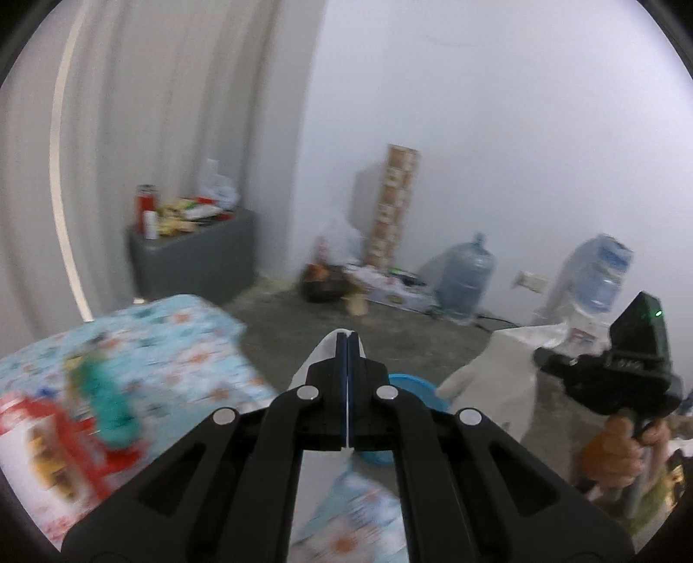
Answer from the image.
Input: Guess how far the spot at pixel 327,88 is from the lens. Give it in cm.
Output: 102.8
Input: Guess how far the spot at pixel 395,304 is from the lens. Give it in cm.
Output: 138.5
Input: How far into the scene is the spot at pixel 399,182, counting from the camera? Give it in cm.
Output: 128.1
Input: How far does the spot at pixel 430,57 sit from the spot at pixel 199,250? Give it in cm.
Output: 155.7
